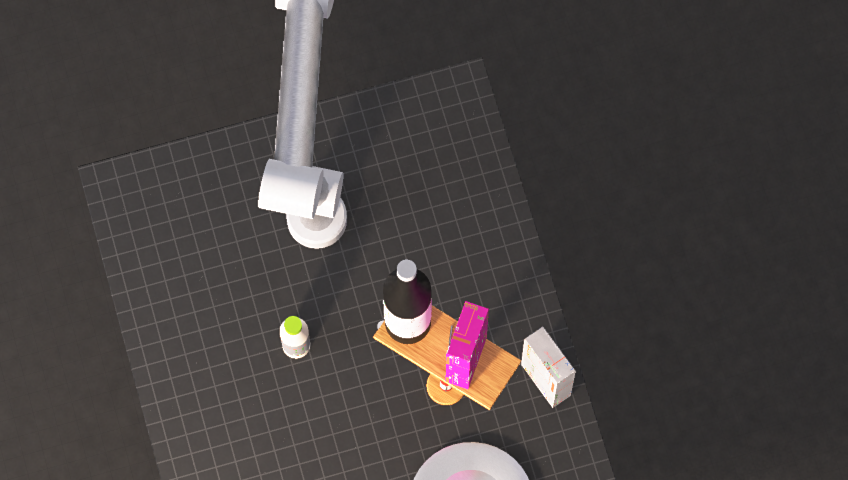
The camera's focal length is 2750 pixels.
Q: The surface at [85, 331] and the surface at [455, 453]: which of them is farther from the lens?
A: surface at [85, 331]
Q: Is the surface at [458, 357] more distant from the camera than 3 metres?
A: yes
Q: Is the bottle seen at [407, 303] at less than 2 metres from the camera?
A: no
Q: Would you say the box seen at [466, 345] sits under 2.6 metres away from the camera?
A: no
